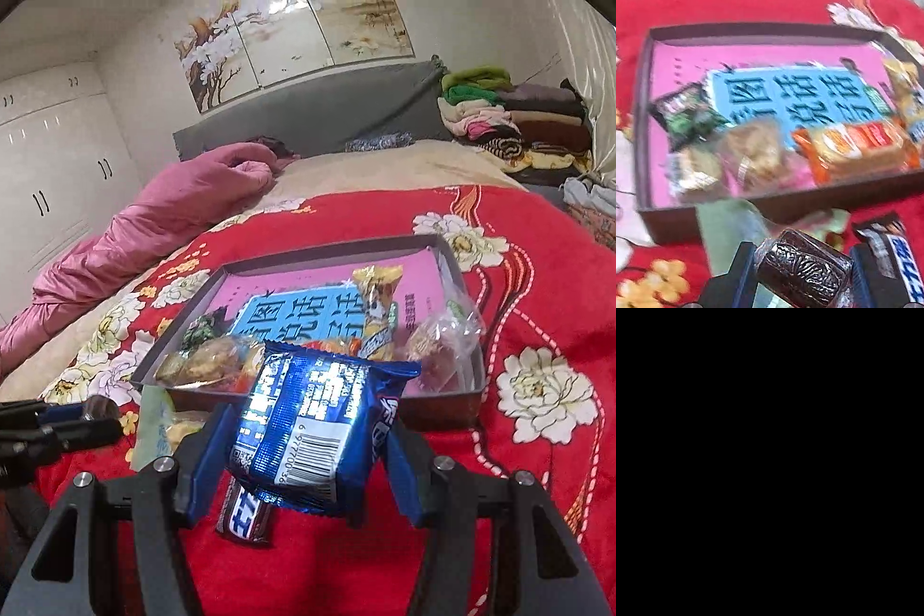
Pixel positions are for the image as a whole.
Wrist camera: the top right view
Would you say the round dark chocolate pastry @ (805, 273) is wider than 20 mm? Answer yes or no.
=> Yes.
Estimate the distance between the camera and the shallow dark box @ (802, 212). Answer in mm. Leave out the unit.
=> 208
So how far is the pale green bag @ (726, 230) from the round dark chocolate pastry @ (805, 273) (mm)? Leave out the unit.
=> 76
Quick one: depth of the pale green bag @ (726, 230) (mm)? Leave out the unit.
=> 168
